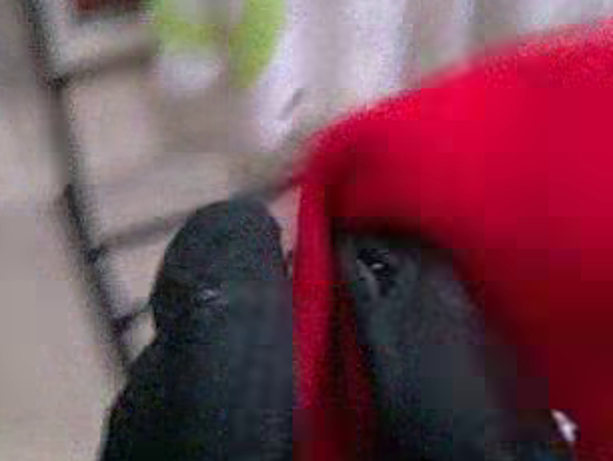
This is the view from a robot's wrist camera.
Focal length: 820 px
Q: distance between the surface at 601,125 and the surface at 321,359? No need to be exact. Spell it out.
Thirty-three millimetres.
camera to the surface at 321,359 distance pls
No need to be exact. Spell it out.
Seventy-three millimetres.
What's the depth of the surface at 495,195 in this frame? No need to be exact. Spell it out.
Seventy-five millimetres.
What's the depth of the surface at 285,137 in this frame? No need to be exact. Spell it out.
One thousand twenty millimetres.
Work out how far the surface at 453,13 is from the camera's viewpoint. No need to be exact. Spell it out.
Nine hundred thirty-three millimetres.
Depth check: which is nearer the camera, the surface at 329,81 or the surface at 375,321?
The surface at 375,321.
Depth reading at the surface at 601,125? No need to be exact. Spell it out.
Seventy-five millimetres.
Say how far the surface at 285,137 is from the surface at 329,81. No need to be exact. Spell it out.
Ninety-six millimetres.
